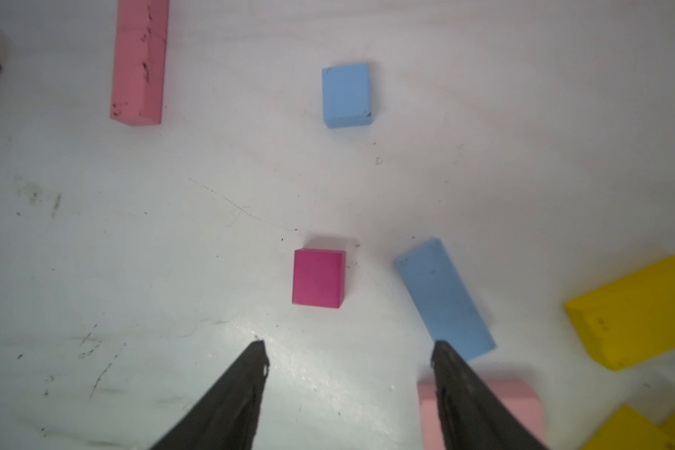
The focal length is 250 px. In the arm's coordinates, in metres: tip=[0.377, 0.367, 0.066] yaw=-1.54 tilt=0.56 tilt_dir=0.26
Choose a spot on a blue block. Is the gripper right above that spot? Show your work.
Blue block: pixel (451, 317)
Where the gripper would land: (362, 311)
Error right in the image ~ 0.049 m
Error up in the image ~ 0.003 m
Image right, in the arm's axes = (cos(yaw), sin(yaw)) = (cos(-1.54), sin(-1.54)) = (0.031, -1.000)
Image up, in the arm's axes = (-sin(yaw), cos(yaw)) = (1.000, 0.031)
Move = error right * image right + error up * image up = 0.049 * (0.031, -1.000) + 0.003 * (1.000, 0.031) = (0.005, -0.049) m
Goal = tip + move = (0.377, 0.367) + (0.005, -0.049) = (0.382, 0.318) m
Distance to move = sqrt(0.005**2 + (-0.049)**2) = 0.049 m
Lined up (within 0.02 m)? 0.049 >= 0.02, so no
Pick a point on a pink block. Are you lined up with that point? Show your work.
Pink block: pixel (319, 267)
Where the gripper would land: (362, 311)
Error right in the image ~ -0.023 m
Error up in the image ~ 0.027 m
Image right, in the arm's axes = (cos(yaw), sin(yaw)) = (cos(-1.54), sin(-1.54)) = (0.031, -1.000)
Image up, in the arm's axes = (-sin(yaw), cos(yaw)) = (1.000, 0.031)
Move = error right * image right + error up * image up = -0.023 * (0.031, -1.000) + 0.027 * (1.000, 0.031) = (0.026, 0.024) m
Goal = tip + move = (0.377, 0.367) + (0.026, 0.024) = (0.403, 0.391) m
Distance to move = sqrt(0.026**2 + 0.024**2) = 0.035 m
Lined up (within 0.02 m)? 0.035 >= 0.02, so no
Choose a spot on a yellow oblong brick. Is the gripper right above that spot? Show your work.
Yellow oblong brick: pixel (624, 305)
Where the gripper would land: (362, 311)
Error right in the image ~ 0.129 m
Error up in the image ~ 0.013 m
Image right, in the arm's axes = (cos(yaw), sin(yaw)) = (cos(-1.54), sin(-1.54)) = (0.031, -1.000)
Image up, in the arm's axes = (-sin(yaw), cos(yaw)) = (1.000, 0.031)
Move = error right * image right + error up * image up = 0.129 * (0.031, -1.000) + 0.013 * (1.000, 0.031) = (0.017, -0.129) m
Goal = tip + move = (0.377, 0.367) + (0.017, -0.129) = (0.394, 0.238) m
Distance to move = sqrt(0.017**2 + (-0.129)**2) = 0.130 m
Lined up (within 0.02 m)? 0.130 >= 0.02, so no
